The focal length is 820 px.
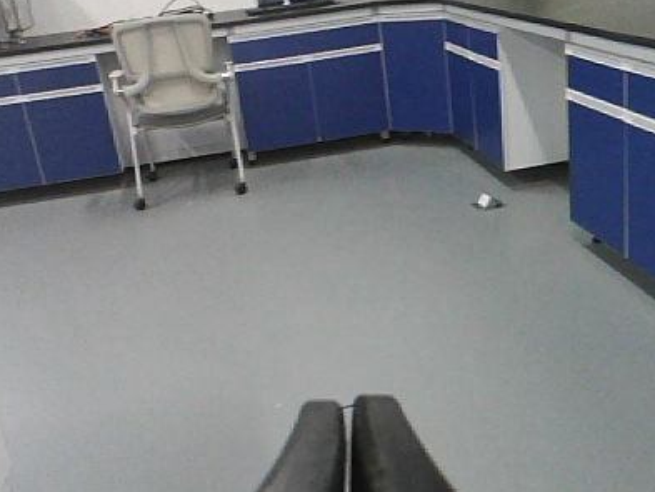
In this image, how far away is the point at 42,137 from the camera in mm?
4169

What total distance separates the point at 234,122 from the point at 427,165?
0.963m

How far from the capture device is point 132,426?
2122 mm

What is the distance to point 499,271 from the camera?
107.09 inches

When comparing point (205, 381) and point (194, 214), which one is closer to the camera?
point (205, 381)

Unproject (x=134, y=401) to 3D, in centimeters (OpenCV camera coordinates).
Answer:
(-51.9, 41.7, 223.4)

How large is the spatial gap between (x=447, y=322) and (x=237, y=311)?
702 mm

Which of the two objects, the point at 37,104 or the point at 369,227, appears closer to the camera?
the point at 369,227

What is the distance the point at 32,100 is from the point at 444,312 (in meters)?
2.583

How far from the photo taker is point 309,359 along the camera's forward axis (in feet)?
7.617

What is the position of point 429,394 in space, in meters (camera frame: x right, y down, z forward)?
(0.257, 0.376, 2.079)

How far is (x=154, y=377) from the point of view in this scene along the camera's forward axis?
234.4 cm

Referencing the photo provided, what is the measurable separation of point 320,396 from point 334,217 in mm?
1412

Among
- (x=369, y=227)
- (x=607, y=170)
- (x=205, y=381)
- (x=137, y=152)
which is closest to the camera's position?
(x=205, y=381)

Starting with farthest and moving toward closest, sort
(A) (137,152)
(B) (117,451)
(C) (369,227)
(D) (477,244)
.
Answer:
(A) (137,152)
(C) (369,227)
(D) (477,244)
(B) (117,451)

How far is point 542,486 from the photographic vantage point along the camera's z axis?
169.4 cm

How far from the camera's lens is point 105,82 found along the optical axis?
4154 mm

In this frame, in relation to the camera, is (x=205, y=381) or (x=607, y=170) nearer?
(x=205, y=381)

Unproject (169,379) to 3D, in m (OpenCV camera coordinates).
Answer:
(-0.443, 0.374, 2.321)

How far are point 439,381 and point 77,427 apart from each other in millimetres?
939

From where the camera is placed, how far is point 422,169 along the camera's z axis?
156.36 inches

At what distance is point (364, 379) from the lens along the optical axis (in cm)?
218.3

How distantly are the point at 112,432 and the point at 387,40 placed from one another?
9.130 ft
